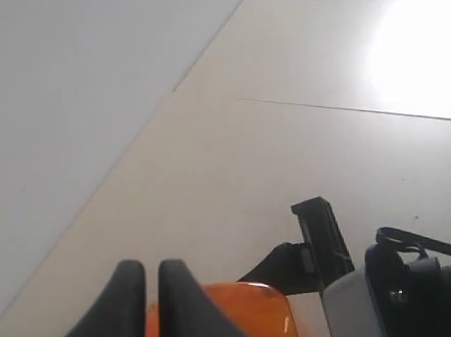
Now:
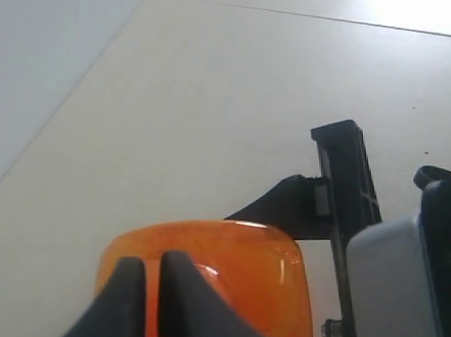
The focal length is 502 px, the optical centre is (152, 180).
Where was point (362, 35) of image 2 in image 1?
[354, 121]
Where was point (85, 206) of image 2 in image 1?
hidden
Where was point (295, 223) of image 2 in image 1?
[289, 277]
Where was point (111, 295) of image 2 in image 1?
on the gripper
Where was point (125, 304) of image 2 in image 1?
on the gripper
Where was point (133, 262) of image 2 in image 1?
on the gripper
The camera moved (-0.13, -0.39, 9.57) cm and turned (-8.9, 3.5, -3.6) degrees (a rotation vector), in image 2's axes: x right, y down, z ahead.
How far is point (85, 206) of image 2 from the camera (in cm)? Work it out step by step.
Same point in image 1: hidden, so can't triangulate
Estimated depth ≈ 44.6 cm
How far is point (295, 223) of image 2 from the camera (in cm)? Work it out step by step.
Same point in image 1: (289, 277)
Lens distortion: small
Without the rotation = (289, 277) rotated by (8.9, -3.5, 3.6) degrees = (251, 204)
Disparity in x = 251 - 295 = -44 px
Pixels from centre = 251 - 152 = 99 px
Depth = (focal length × move right - pixels from centre × move ahead) / disparity = (502 × (-0.13) - 99 × 9.57) / (-44) = (-65.26 - 947.43) / (-44) = -1012.69 / (-44) = 23.0 cm
